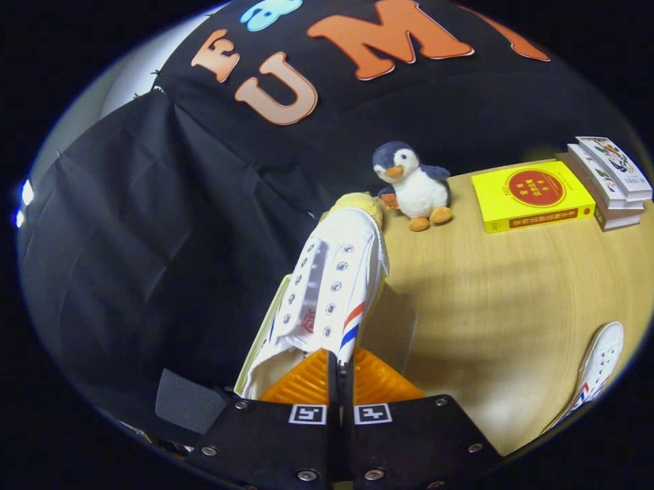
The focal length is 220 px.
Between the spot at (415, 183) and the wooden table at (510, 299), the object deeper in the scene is the spot at (415, 183).
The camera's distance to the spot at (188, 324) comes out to 0.78 meters.
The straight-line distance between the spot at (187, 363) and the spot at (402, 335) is 0.95 meters.
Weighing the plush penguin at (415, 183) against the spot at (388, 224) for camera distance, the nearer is the plush penguin at (415, 183).
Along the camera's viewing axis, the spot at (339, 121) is 0.64 meters out.
